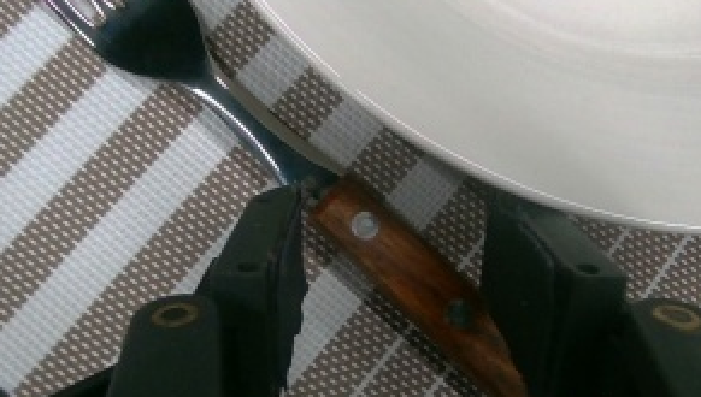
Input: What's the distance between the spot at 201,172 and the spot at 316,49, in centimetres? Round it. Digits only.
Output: 5
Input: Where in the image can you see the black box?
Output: No black box in view.
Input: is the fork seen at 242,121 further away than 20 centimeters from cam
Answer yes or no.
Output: No.
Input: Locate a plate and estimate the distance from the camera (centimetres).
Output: 591,61, 11 centimeters
